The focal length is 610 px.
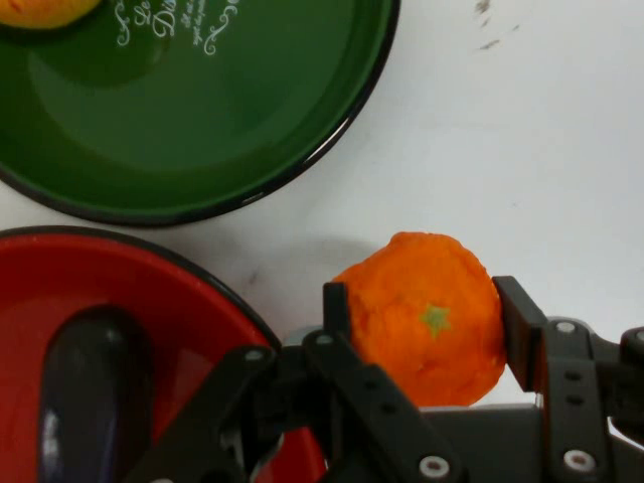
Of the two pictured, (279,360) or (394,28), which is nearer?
(279,360)

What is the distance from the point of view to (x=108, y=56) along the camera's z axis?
0.300 meters

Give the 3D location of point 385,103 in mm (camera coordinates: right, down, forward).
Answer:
(30, -66, 292)

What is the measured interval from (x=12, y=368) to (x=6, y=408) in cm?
1.8

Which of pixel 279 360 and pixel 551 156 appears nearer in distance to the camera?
pixel 279 360

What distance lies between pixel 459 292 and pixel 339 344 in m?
0.051

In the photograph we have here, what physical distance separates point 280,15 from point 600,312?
203 mm

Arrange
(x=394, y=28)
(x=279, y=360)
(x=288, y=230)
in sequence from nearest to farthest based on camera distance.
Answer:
1. (x=279, y=360)
2. (x=394, y=28)
3. (x=288, y=230)

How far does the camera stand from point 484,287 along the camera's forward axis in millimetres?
184

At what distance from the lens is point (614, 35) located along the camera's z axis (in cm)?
29.0

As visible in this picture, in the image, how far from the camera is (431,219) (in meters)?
0.283

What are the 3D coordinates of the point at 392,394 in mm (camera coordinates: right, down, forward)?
(13, 28, 112)

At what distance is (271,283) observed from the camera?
0.927ft

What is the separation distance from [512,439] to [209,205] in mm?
178

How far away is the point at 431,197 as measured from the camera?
0.284 meters

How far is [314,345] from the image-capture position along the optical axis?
0.144 meters

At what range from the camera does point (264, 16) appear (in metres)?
0.297

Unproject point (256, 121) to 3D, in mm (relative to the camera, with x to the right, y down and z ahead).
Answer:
(-32, -57, 290)

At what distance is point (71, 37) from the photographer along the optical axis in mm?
302

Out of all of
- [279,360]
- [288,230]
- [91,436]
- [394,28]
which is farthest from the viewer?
[288,230]

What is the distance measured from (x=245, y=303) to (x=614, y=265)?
16.6cm

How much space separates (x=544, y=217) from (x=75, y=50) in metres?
0.238

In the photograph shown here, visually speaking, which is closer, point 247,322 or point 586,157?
point 247,322
